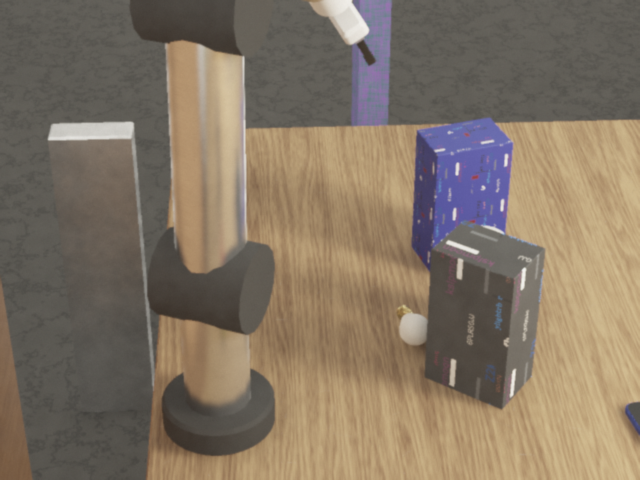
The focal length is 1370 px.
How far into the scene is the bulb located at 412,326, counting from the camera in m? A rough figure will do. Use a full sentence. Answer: Seen from the camera, the bulb located at 412,326 lies at a depth of 1.5 m.
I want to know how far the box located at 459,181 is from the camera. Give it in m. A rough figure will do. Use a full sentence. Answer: The camera is separated from the box located at 459,181 by 1.6 m.
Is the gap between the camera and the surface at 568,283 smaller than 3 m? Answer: Yes
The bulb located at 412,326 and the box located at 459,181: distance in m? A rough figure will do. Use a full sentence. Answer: The vector from the bulb located at 412,326 to the box located at 459,181 has a length of 0.2 m.
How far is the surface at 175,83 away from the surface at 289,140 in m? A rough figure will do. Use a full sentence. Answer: The distance separating the surface at 175,83 and the surface at 289,140 is roughly 0.8 m.
